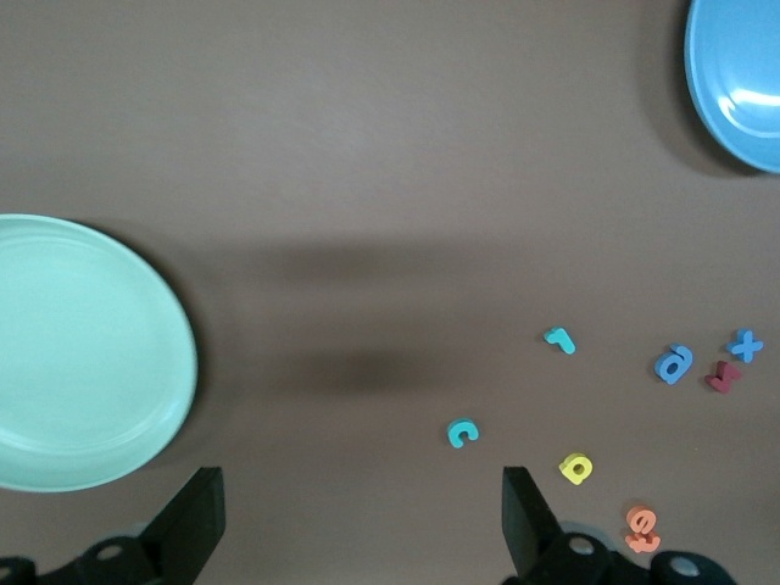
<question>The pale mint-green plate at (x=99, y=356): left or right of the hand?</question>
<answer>left</answer>
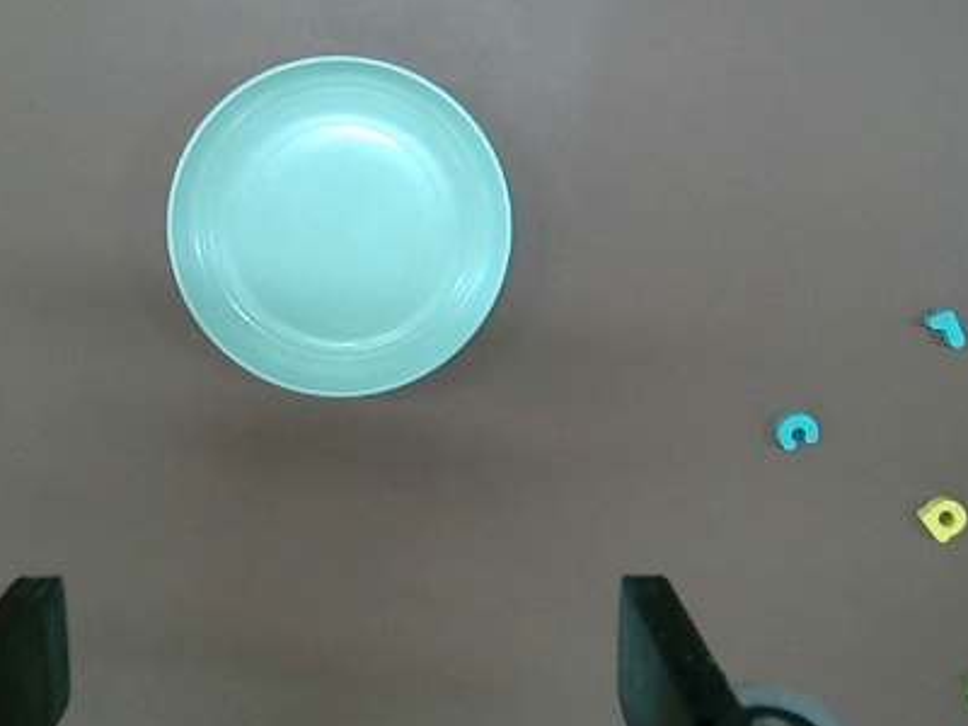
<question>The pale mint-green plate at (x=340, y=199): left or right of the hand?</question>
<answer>left</answer>
